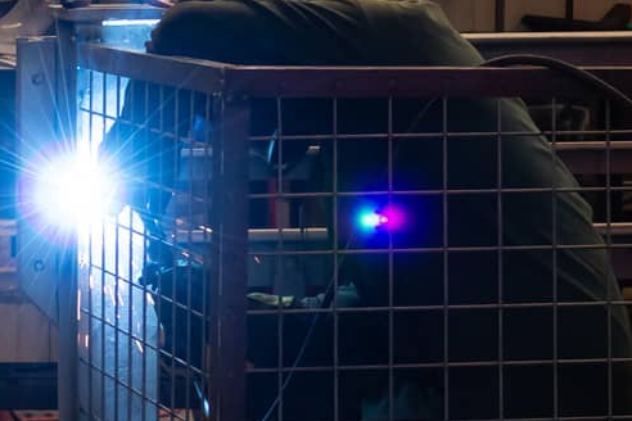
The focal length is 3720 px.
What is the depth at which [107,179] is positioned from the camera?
4.99 m

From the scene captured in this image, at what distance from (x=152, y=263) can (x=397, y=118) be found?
0.42 metres

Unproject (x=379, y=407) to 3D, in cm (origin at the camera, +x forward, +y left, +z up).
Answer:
(476, -8, -25)

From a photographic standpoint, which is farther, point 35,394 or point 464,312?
point 35,394

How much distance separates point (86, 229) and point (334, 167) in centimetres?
123

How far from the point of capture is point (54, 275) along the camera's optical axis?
18.4 feet

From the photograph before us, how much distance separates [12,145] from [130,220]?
6.91m

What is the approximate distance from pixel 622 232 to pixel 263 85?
2380mm

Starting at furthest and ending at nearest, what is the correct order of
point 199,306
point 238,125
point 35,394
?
point 35,394 > point 199,306 > point 238,125

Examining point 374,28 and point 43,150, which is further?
point 43,150

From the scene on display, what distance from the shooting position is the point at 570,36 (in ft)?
20.8

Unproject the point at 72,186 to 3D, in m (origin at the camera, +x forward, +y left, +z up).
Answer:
(5.29, 0.35, 0.03)

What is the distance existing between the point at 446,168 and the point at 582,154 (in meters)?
2.23

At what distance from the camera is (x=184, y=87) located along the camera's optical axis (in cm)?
427

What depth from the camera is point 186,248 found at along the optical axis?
4.44 meters

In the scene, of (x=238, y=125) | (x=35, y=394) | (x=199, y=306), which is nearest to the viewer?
(x=238, y=125)

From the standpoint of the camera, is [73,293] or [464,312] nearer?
[464,312]

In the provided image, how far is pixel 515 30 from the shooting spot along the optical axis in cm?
761

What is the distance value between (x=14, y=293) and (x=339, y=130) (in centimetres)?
327

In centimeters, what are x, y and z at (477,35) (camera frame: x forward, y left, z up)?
(620, -27, 29)

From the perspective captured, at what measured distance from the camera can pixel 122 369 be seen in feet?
17.5

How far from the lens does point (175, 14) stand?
4.60 meters

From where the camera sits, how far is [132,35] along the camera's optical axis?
5.33 meters
